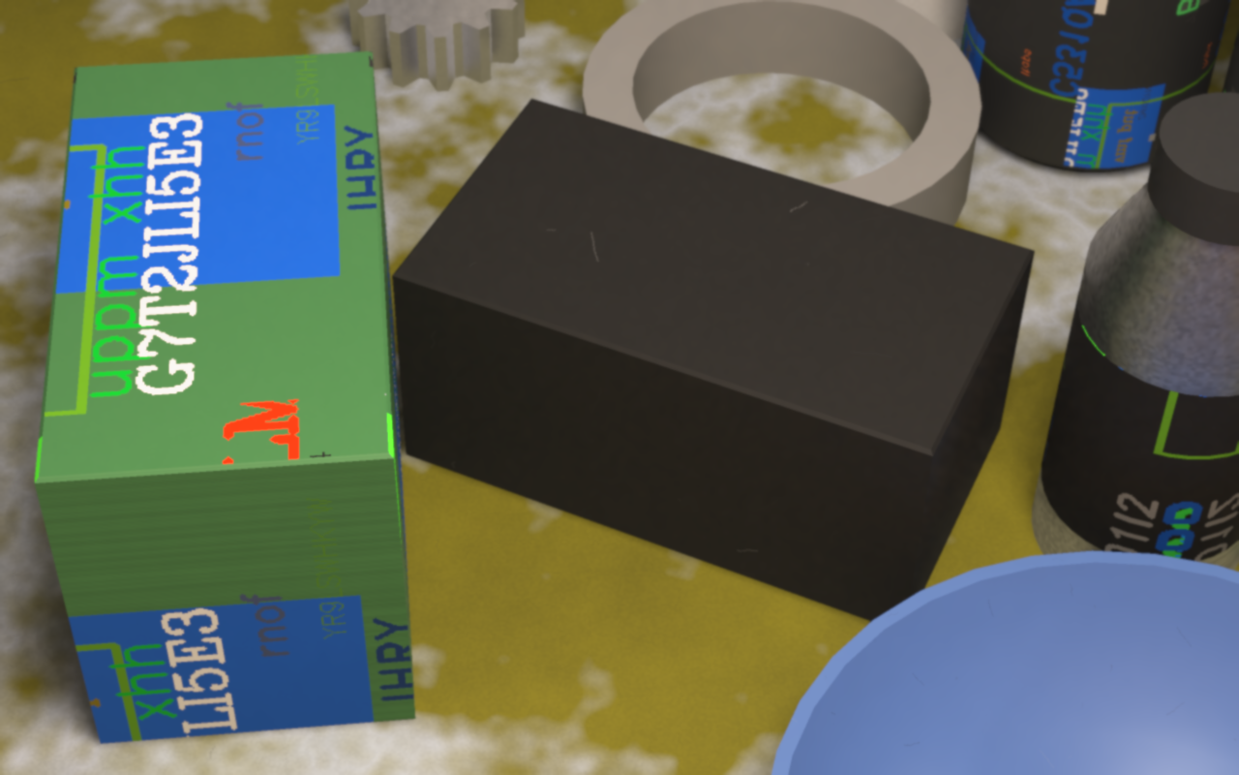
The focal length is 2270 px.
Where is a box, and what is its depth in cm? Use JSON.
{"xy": [226, 401], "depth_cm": 42.0}
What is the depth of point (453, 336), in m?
0.485
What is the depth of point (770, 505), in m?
0.477
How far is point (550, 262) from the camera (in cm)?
48.3
